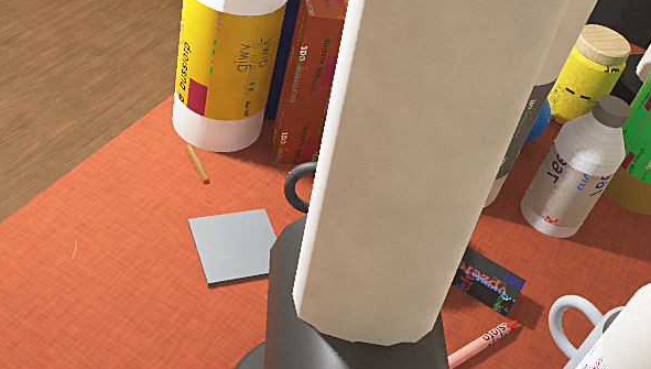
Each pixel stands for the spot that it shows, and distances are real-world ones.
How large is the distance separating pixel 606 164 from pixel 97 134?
1284 millimetres

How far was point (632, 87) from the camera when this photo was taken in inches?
35.22

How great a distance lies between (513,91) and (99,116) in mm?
1581

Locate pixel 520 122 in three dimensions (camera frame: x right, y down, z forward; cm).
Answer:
(17.1, -5.4, 66.2)

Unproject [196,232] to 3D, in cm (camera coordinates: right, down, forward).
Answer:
(-10.9, 4.1, 64.1)

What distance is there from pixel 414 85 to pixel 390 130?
2.5 centimetres

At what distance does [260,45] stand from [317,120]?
9.1cm

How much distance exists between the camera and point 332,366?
1.243 ft

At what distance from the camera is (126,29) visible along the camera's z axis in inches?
78.52

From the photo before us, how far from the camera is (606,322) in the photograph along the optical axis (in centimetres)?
57.7

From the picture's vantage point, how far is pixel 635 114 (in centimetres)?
74.7

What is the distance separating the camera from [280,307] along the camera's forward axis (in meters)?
0.426

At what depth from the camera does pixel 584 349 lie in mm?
570

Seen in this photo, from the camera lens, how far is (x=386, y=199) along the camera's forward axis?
315 millimetres
